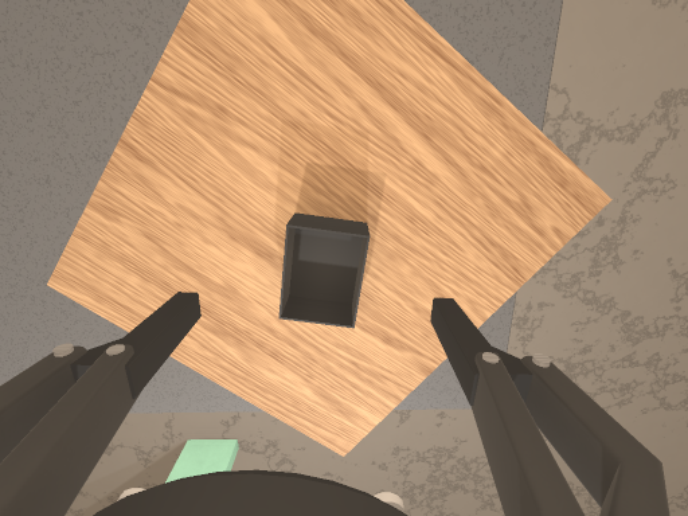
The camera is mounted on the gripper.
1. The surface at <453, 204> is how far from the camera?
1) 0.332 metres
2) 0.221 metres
1) 0.332 metres
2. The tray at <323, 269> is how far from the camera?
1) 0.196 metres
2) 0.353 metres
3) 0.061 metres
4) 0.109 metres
2) 0.353 metres
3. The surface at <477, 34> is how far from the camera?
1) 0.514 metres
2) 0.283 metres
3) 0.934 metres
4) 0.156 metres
2) 0.283 metres
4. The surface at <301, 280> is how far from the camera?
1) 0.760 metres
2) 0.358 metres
2) 0.358 metres
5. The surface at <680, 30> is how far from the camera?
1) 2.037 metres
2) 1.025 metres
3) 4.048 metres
2) 1.025 metres
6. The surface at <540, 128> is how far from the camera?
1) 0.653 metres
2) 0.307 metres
2) 0.307 metres
